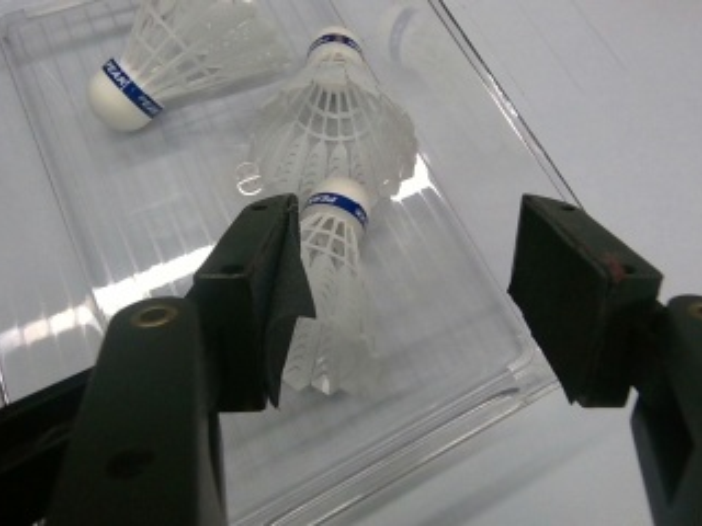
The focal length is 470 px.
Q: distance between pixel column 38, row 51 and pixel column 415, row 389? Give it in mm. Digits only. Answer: 233
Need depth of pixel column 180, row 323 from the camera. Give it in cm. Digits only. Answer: 7.4
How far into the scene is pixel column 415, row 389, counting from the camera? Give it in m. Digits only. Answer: 0.190
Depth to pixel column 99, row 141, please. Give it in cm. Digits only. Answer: 22.0
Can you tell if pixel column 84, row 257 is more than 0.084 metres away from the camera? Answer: yes
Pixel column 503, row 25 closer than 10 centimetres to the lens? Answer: no
